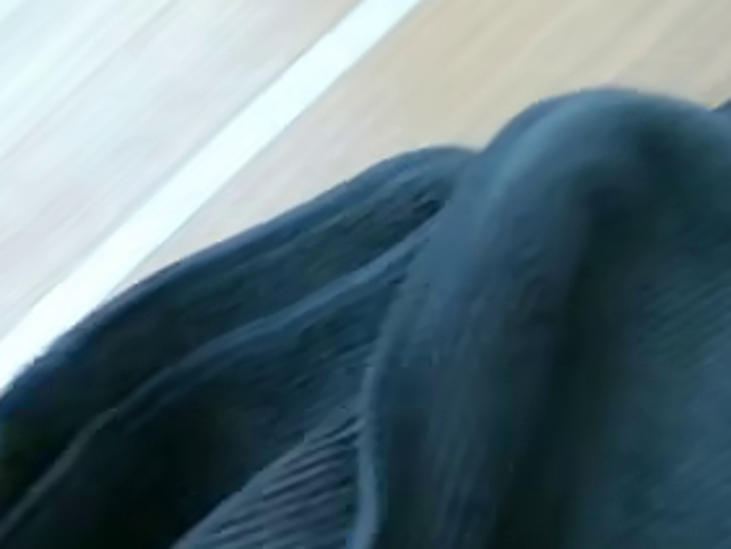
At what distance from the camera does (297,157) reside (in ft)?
0.749

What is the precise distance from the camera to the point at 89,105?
0.255 meters

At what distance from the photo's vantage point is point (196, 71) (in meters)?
0.249

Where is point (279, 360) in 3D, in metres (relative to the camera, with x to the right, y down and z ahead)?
(-0.014, 0.014, 0.164)

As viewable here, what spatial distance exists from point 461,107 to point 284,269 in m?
0.069

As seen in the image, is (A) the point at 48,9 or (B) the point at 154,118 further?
(A) the point at 48,9

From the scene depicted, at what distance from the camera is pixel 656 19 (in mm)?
216

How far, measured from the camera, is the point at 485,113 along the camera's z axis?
219 mm

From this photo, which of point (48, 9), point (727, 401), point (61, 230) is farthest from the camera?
point (48, 9)

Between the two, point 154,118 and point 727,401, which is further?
point 154,118

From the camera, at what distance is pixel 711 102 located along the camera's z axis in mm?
205

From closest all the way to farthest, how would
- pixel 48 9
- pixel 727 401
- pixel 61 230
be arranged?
pixel 727 401, pixel 61 230, pixel 48 9

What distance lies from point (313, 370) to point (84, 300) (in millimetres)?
86

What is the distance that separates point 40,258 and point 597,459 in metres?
0.144

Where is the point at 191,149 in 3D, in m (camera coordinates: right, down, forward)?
(-0.041, -0.029, 0.239)

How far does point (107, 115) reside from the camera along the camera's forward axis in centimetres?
25.1

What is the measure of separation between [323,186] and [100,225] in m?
0.056

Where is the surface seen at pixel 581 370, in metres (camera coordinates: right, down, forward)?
(0.032, 0.015, 0.155)

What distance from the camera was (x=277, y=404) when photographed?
16.3cm

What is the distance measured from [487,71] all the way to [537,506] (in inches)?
4.22

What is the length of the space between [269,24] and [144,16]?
0.038 metres

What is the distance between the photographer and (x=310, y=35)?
0.795ft
